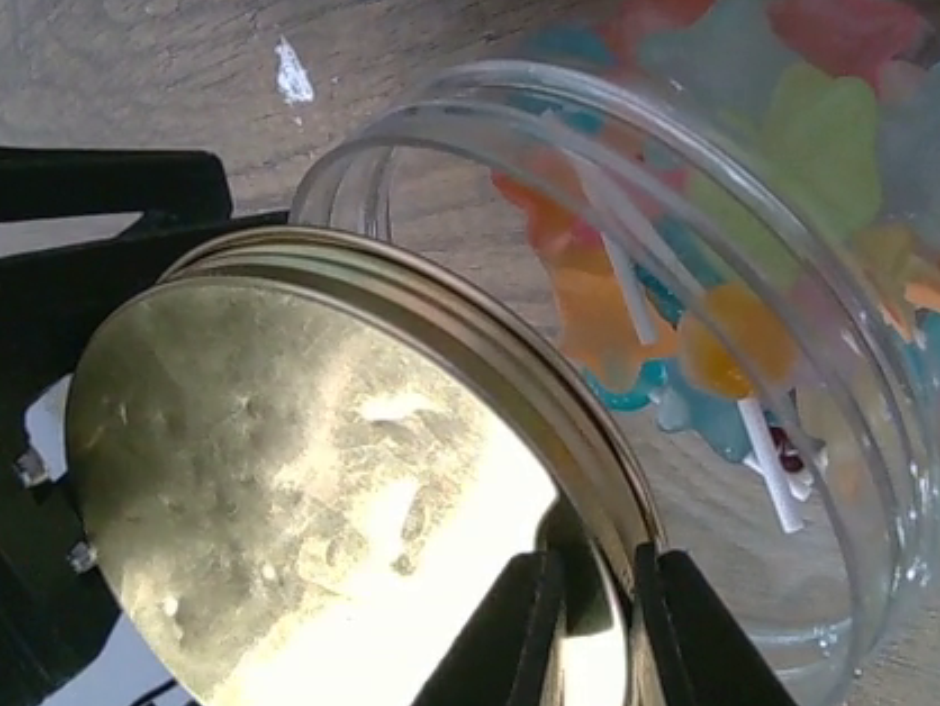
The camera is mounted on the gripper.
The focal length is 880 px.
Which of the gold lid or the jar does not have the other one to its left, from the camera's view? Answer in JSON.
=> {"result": "the gold lid"}
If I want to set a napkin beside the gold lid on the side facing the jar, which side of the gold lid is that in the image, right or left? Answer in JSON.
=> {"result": "right"}
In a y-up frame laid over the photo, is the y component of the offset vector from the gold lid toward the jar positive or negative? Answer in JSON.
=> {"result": "positive"}
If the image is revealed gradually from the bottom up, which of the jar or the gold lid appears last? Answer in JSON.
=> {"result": "the jar"}
